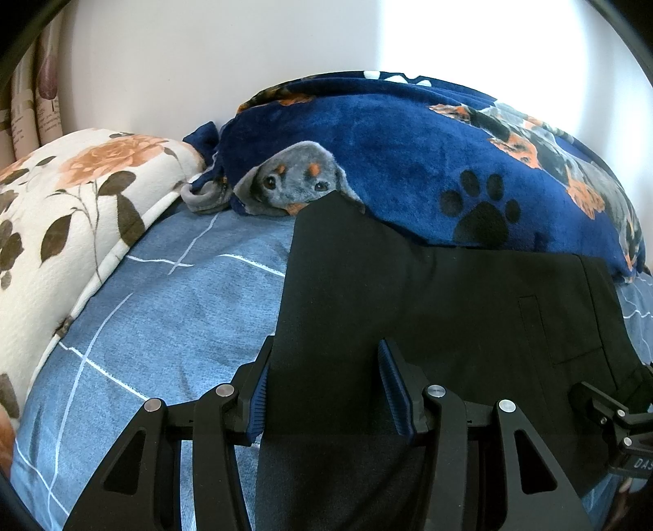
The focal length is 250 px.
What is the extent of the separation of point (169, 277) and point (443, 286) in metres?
0.209

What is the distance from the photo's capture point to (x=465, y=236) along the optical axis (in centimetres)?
17.8

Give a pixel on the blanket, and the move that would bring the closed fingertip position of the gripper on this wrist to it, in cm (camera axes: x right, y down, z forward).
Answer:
[408,155], offset (6.3, -12.8, 4.2)

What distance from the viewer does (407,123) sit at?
0.581 ft

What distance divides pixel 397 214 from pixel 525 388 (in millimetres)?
155

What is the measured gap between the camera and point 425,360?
0.123 m

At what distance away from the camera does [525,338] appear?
0.125m

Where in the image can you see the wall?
(204, 61)

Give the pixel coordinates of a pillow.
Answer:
(61,213)

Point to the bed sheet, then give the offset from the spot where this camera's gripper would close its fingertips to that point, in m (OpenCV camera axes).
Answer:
(163, 327), offset (-0.113, 0.000, 0.014)

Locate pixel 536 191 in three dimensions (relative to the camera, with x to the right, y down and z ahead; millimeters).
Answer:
(186, -76, 157)

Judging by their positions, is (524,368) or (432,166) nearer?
(524,368)

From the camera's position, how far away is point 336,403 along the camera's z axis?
0.319 ft

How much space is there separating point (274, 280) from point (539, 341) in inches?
7.77

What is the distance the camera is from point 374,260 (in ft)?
0.500

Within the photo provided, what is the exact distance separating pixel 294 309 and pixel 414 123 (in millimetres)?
181

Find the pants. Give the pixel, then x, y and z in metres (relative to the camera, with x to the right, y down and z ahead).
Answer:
(429, 319), at (0.059, 0.025, 0.138)

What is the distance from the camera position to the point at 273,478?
2.91 inches

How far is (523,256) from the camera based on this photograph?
156 mm

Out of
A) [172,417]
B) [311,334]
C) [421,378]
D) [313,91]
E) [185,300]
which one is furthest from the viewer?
[313,91]

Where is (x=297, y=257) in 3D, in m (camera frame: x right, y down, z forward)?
(-0.017, -0.010, 0.138)

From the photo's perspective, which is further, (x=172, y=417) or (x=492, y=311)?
(x=492, y=311)
